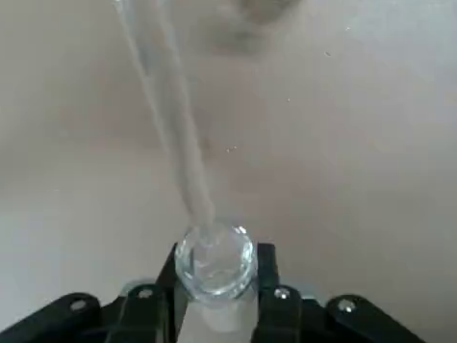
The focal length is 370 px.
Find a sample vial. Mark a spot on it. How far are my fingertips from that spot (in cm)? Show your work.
Where the fingertips would meet: at (225, 263), depth ~ 15.6 cm
Sample vial: at (215, 267), depth ~ 12.2 cm
Ahead = object depth - fingertip depth = 12.2 - 15.6 = -3.4 cm
Right of the fingertips ~ -0.1 cm
Down from the fingertips ~ -1.0 cm
Total distance = sqrt(ahead**2 + right**2 + down**2) = sqrt((-3.4)**2 + (-0.1)**2 + (-1.0)**2) = 3.5 cm
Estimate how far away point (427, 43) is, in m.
0.33
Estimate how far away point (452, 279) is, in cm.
28.0
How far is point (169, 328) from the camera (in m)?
0.12
